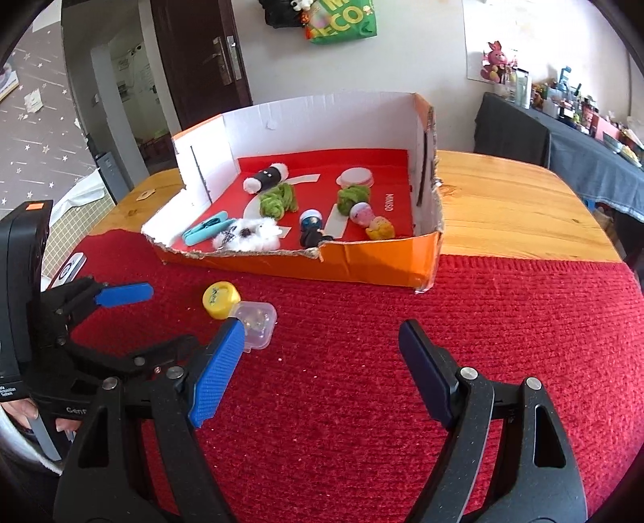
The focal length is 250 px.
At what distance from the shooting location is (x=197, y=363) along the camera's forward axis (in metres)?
0.076

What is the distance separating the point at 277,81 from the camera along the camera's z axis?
1123 millimetres

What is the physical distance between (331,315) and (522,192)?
32.2cm

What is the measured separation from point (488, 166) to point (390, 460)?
1.352ft

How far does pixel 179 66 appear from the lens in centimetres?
96.5

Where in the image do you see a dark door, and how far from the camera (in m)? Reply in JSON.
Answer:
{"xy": [193, 60], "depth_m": 0.879}

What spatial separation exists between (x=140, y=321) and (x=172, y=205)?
14.0 cm

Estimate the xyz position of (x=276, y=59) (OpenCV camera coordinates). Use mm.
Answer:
(-238, -1072, 1025)

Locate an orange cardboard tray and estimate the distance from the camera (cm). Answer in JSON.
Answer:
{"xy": [382, 262], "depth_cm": 15.0}

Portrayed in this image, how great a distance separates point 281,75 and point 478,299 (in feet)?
4.709

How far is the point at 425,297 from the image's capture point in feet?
0.552

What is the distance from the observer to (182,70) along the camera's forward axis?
3.204 feet

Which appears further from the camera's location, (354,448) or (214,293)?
(214,293)

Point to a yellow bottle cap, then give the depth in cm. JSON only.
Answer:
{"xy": [220, 300], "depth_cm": 17.9}

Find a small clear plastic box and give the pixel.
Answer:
(256,322)

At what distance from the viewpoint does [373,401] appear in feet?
0.404

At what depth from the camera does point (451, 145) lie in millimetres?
1131

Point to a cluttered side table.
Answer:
(584, 133)

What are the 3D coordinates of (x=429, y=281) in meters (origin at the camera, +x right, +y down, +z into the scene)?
(0.077, 0.017, 0.164)

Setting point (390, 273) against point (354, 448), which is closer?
point (354, 448)

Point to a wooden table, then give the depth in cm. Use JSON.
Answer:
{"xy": [503, 209], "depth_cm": 23.6}

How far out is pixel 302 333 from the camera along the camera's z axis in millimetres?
164

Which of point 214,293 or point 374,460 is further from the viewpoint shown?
point 214,293
